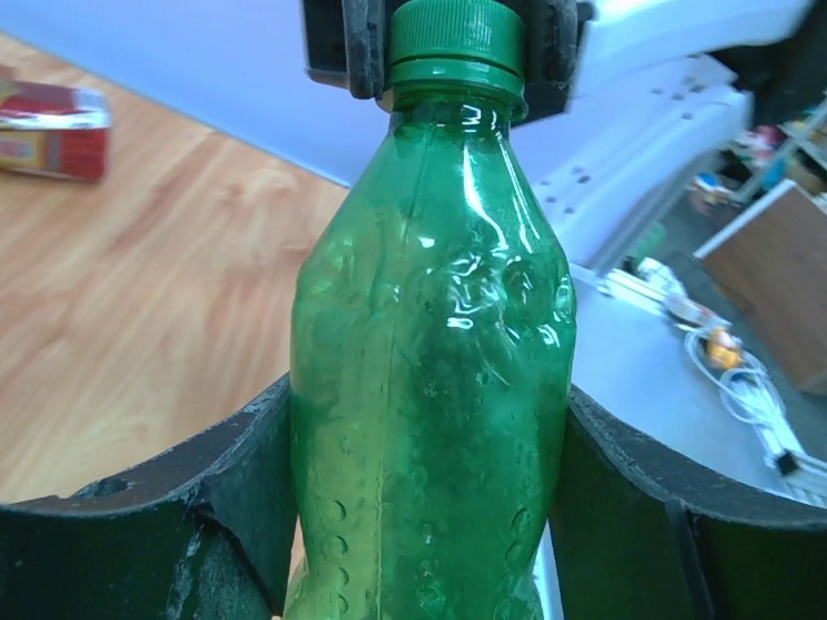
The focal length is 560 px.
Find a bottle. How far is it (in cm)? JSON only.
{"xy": [432, 354], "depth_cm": 9.5}
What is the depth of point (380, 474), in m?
0.099
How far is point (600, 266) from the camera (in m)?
0.785
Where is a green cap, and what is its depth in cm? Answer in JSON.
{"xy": [458, 38], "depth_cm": 10.0}
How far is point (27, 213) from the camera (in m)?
0.435
